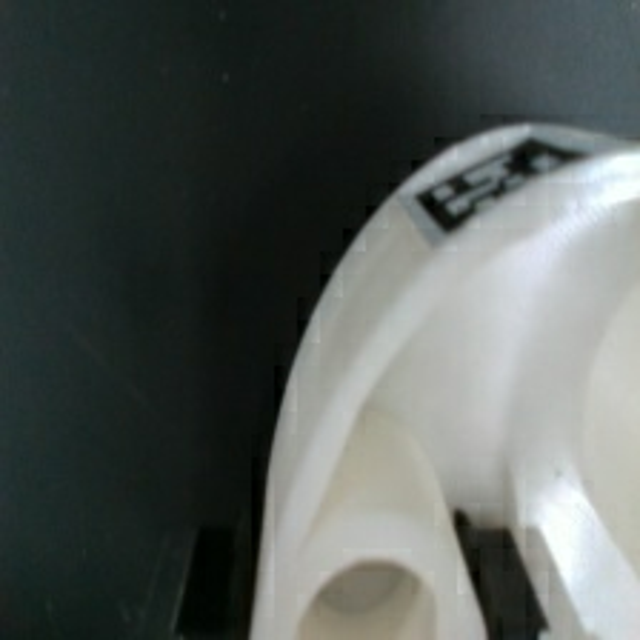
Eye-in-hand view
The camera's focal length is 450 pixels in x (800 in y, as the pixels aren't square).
How far away from the viewer does the surface at (87, 218) sit? Give it in millimetres.
81 mm

How far away from the viewer does the surface at (44, 58) sit? Give it in millimetres.
77 mm

How far away from the viewer does the surface at (158, 318) sit? Give it in millimetres.
85 mm

